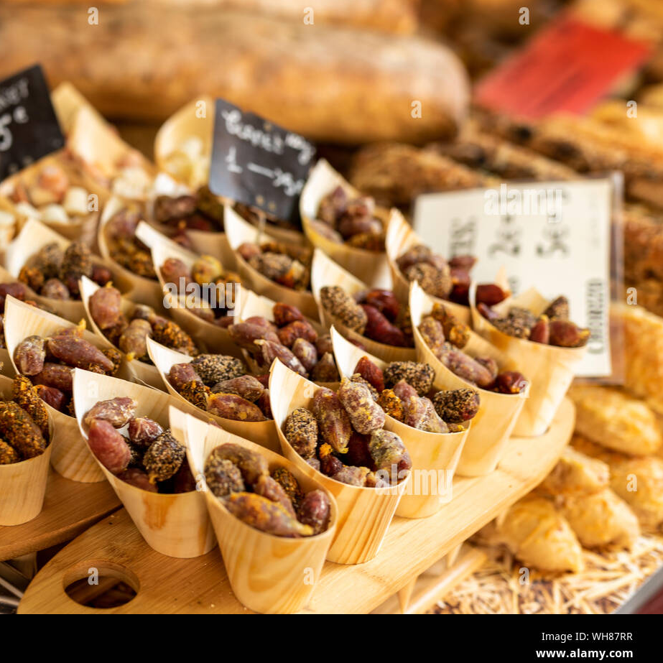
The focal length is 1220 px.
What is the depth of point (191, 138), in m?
0.830
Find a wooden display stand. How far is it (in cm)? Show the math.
Pixel: (332, 582)
Opposite edges: (18, 608), (552, 466)
Size in pixels = √((552 - 18)² + (608 - 466)²) = 553 px
Actual size ≈ 26.8 cm
Distance = focal length · actual size / size in pixels = 1220 · 26.8 / 553 = 59.1 cm
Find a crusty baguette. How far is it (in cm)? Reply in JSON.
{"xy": [201, 65], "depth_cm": 92.6}
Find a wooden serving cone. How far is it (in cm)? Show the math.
Pixel: (255, 548)
Opposite edges: (174, 408), (302, 608)
Size in pixels = √((302 - 174)² + (608 - 408)²) = 237 px
Actual size ≈ 10.8 cm
Distance = focal length · actual size / size in pixels = 1220 · 10.8 / 237 = 55.6 cm
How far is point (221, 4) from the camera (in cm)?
101.2
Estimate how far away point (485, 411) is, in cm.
61.8
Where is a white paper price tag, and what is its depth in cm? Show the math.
Pixel: (534, 246)
Opposite edges: (422, 195), (609, 289)
Size in pixels = √((609 - 422)² + (289 - 195)²) = 209 px
Actual size ≈ 13.4 cm
Distance = focal length · actual size / size in pixels = 1220 · 13.4 / 209 = 78.2 cm
